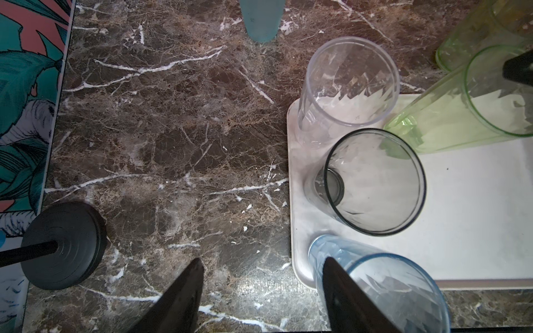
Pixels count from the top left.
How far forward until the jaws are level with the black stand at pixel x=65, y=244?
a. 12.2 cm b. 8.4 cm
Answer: a
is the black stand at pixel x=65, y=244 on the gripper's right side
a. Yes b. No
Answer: b
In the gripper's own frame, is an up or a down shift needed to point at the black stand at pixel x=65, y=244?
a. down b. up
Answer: a
